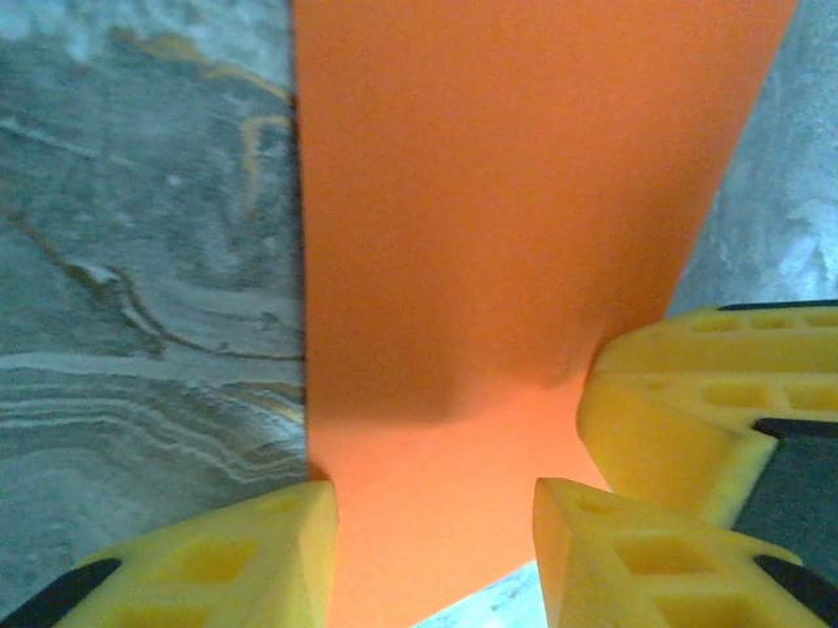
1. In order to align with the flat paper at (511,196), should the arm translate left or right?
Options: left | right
right
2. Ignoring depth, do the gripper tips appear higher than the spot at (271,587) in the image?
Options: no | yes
yes
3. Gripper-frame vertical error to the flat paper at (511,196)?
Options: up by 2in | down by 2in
up by 2in
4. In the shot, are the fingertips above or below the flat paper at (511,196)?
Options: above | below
below
